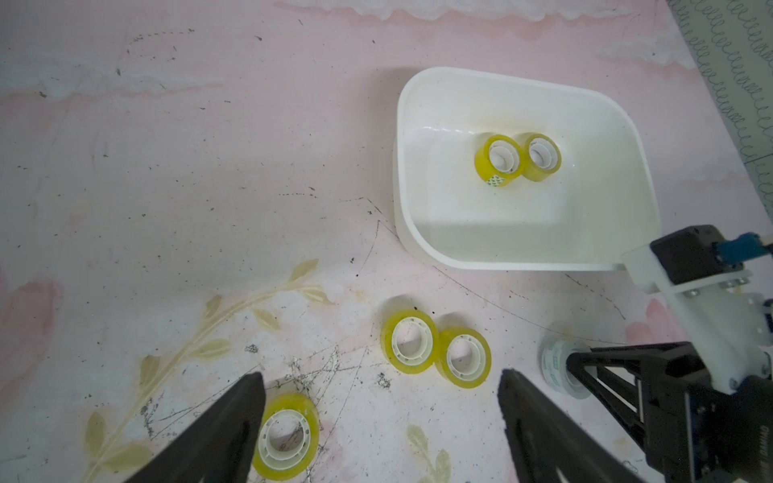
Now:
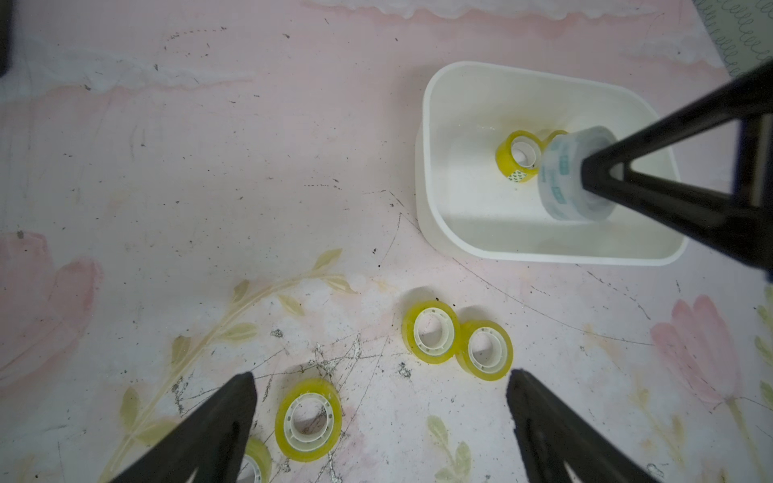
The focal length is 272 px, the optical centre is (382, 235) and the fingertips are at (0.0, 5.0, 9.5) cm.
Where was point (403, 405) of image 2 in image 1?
[382, 416]
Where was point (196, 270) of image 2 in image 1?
[165, 286]
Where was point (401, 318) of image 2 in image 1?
[380, 328]
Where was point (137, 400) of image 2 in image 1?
[103, 425]
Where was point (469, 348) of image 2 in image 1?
[448, 356]
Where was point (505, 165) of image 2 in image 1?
[484, 169]
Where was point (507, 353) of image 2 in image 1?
[486, 359]
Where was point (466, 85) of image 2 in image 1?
[442, 91]
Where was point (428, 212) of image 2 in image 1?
[403, 222]
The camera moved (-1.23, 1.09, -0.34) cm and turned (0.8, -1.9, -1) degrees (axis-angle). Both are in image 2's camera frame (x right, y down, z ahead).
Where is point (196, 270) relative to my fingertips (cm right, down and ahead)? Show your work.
In image 1: (165, 286)
Lens distortion: small
With the camera's turn undone = (165, 286) rotated by (-0.8, 1.9, 1) degrees = (178, 285)
Shift in x = 178 - 196 = -18 px
Pixels from centre = 178 - 382 = -204 px
Depth = (focal length * move right - pixels from centre * move ahead) / shift = (272 * (-1.23) - (-204) * (-0.34)) / (-18) = (-334.56 - 69.36) / (-18) = -403.92 / (-18) = 22.4 cm
Right of the camera: about -15.3 cm
Down from the camera: about 2.7 cm
From the fingertips = (right, down, depth) - fingertips = (-15.3, 2.7, 22.4) - (0.0, 5.0, 9.5) = (-15.3, -2.3, 12.9) cm
Would closing now pinch that exact spot? no
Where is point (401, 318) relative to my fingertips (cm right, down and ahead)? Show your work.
In image 1: (380, 328)
Lens distortion: small
With the camera's turn undone = (380, 328) rotated by (-0.8, 1.9, 1) degrees = (387, 332)
Shift in x = 387 - 401 = -14 px
Pixels from centre = 387 - 382 = 5 px
Depth = (focal length * move right - pixels from centre * move ahead) / shift = (272 * (-1.23) - 5 * (-0.34)) / (-14) = (-334.56 - (-1.7)) / (-14) = -332.86 / (-14) = 23.8 cm
Right of the camera: about 1.7 cm
Down from the camera: about 6.8 cm
From the fingertips = (right, down, depth) - fingertips = (1.7, 6.8, 23.8) - (0.0, 5.0, 9.5) = (1.7, 1.8, 14.3) cm
Would closing now pinch that exact spot? no
